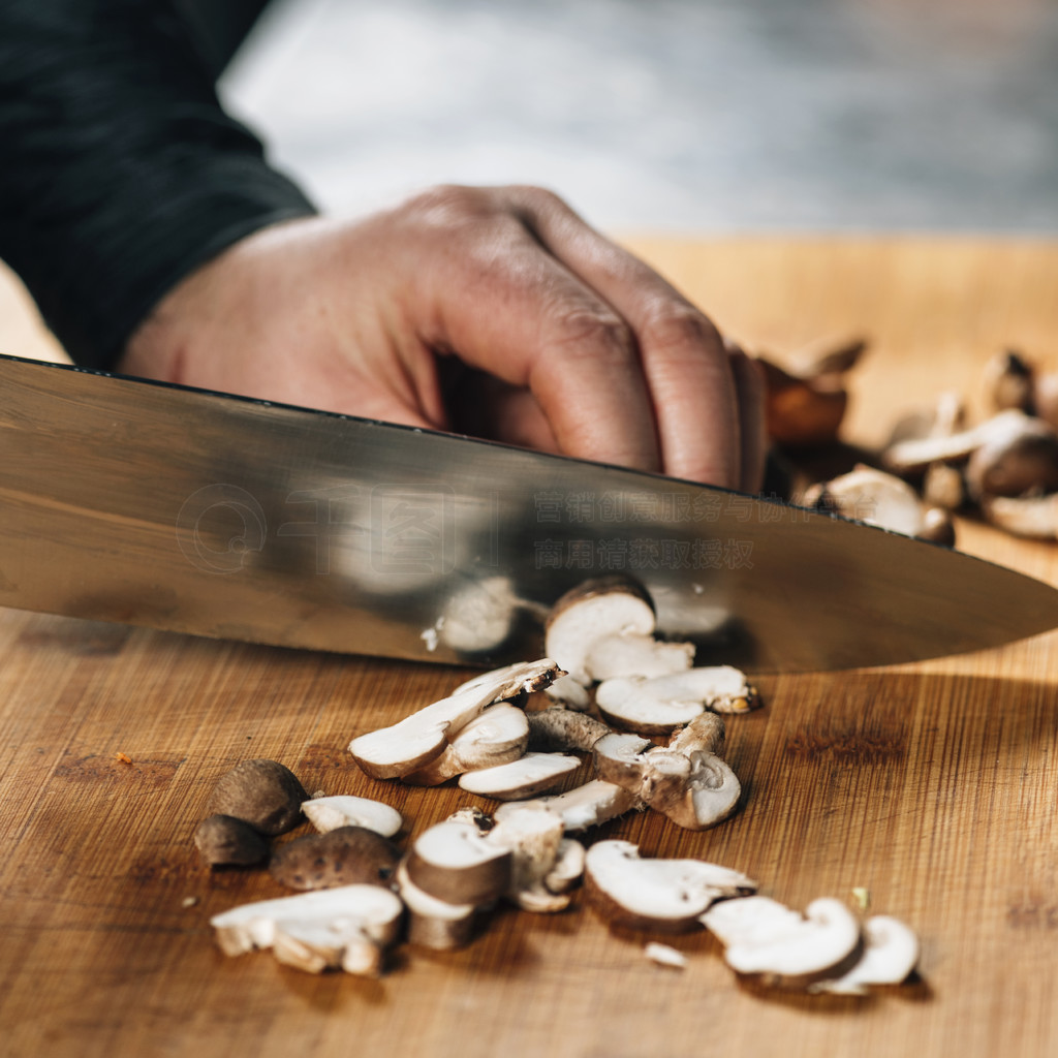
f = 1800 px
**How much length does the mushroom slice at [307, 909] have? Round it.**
Best guess, 4 centimeters.

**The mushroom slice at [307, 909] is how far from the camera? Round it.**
About 33 centimeters from the camera.

